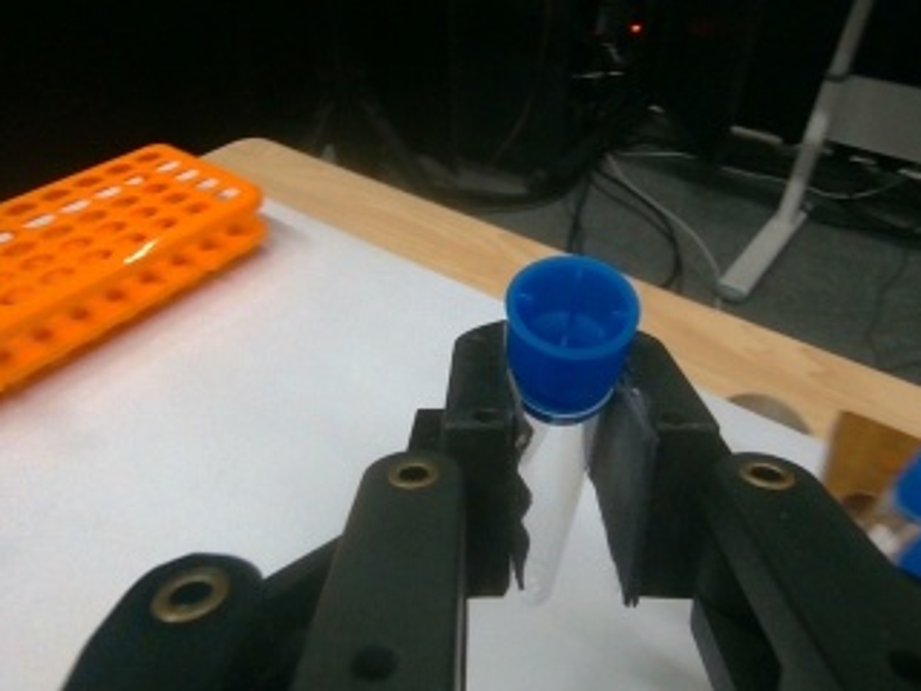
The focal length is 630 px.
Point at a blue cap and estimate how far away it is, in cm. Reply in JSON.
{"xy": [571, 297], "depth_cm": 8.6}
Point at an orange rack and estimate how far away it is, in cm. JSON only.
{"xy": [33, 274], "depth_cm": 34.7}
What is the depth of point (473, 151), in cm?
160.1
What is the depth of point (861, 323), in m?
1.352
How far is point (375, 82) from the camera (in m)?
1.527
